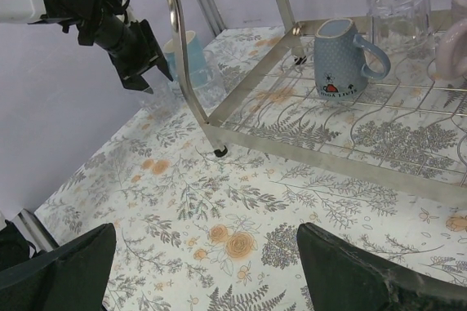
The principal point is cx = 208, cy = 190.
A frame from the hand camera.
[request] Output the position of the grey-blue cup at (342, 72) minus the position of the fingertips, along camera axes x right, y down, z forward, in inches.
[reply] (6.8, -6.7, 10.2)
